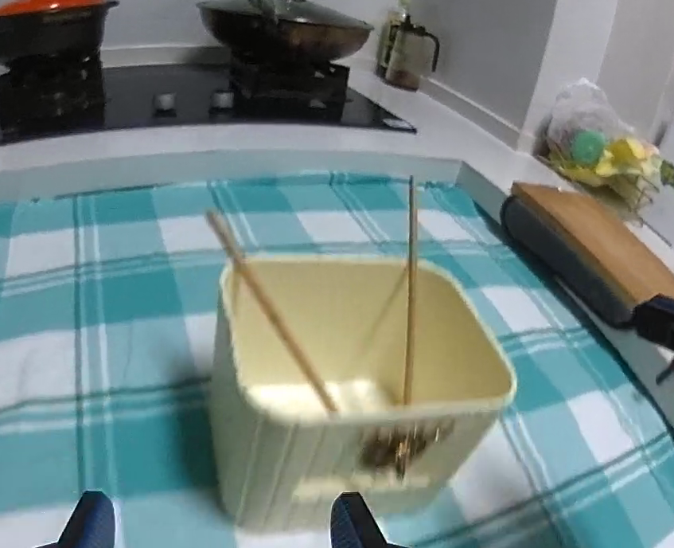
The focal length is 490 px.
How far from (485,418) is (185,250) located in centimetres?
36.2

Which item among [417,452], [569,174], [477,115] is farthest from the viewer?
[477,115]

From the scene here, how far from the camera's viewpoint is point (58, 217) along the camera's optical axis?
20.13 inches

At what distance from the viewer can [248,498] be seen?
25.6 cm

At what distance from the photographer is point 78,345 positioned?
36.7 cm

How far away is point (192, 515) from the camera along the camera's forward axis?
0.904 ft

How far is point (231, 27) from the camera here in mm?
756

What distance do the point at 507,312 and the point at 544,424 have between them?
6.26 inches

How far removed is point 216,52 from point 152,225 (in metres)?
0.706

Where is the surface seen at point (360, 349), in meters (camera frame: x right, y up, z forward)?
(0.019, -0.057, 0.377)

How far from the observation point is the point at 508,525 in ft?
1.076

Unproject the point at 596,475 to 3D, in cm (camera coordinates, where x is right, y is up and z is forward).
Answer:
(25.5, -16.7, 39.0)

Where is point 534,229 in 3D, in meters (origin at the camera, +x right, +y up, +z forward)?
(0.280, 0.072, 0.657)

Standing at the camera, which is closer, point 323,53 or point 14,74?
point 14,74

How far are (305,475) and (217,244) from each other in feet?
1.096

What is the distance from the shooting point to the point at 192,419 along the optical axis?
0.338 meters

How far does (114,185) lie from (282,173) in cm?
22.5

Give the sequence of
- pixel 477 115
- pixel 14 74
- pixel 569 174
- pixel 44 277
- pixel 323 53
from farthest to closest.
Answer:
pixel 477 115
pixel 569 174
pixel 323 53
pixel 14 74
pixel 44 277

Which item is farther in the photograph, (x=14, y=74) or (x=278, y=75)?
(x=278, y=75)

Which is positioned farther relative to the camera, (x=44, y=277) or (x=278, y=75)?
(x=278, y=75)

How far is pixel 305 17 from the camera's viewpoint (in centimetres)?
74.4

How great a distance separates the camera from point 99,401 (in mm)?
327

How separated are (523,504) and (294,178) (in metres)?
0.503
